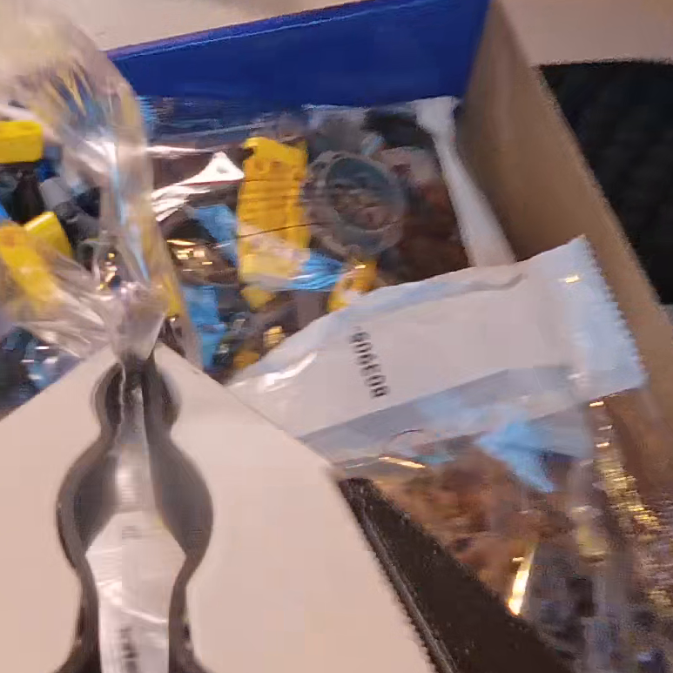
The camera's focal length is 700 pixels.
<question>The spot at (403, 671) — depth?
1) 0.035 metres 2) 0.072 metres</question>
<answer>2</answer>
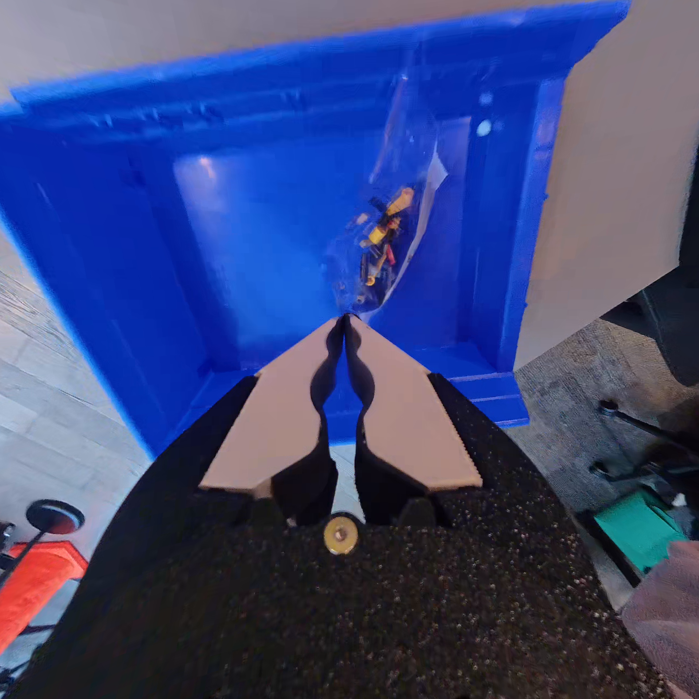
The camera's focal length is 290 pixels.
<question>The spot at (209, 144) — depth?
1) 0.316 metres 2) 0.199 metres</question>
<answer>2</answer>
